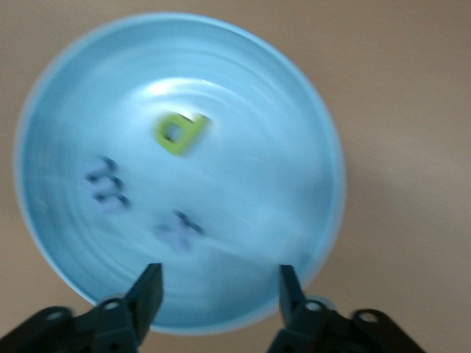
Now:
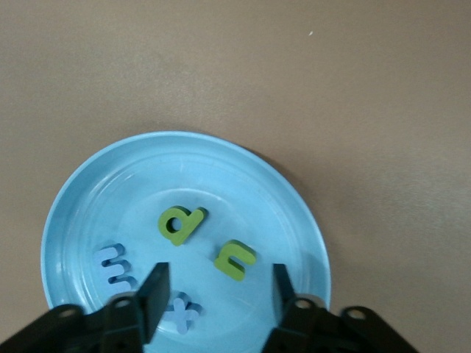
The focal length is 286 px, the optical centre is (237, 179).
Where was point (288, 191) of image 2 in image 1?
[305, 87]
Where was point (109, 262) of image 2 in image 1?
[98, 177]
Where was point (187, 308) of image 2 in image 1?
[184, 227]
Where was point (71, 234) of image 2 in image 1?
[53, 142]
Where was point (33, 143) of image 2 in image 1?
[3, 36]
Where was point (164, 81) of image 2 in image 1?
out of view
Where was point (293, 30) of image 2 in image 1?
out of view
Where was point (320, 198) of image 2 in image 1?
[333, 108]
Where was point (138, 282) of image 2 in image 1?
[130, 202]
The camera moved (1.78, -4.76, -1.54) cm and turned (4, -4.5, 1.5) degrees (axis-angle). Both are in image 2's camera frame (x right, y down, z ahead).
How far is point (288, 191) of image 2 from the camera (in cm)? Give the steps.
In image 1: (305, 87)
Lens distortion: small
Corrected for the turn = (305, 87) rotated by (-4, 4.5, -1.5) degrees = (325, 105)
Disparity in y = 105 - 191 = -86 px
Pixels from centre = 105 - 179 = -74 px
Depth = (focal length · move down - pixels from centre · move ahead) / disparity = (286 · (-4.76) - (-74) · (-1.54)) / (-86) = (-1361.36 - 113.96) / (-86) = -1475.32 / (-86) = 17.2 cm
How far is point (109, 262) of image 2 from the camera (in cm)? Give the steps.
In image 1: (98, 177)
Lens distortion: small
Corrected for the turn = (98, 177) rotated by (-4, 4.5, -1.5) degrees = (125, 200)
Disparity in y = 200 - 262 = -62 px
Pixels from centre = 200 - 179 = 21 px
Depth = (focal length · move down - pixels from centre · move ahead) / disparity = (286 · (-4.76) - 21 · (-1.54)) / (-62) = (-1361.36 - (-32.34)) / (-62) = -1329.02 / (-62) = 21.4 cm
